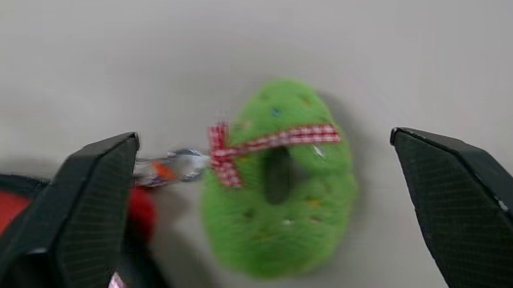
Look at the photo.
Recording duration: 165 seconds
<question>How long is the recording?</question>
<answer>165 seconds</answer>
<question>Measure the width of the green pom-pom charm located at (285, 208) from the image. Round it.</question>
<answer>2 inches</answer>
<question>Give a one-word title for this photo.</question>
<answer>Plush</answer>
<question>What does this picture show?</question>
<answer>A fuzzy green plush item with a red and white checked ribbon lies on a pale surface between two dark gripper fingers, with a blurry red and black object at the lower left.</answer>
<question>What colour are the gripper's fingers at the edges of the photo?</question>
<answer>Black or dark grey</answer>
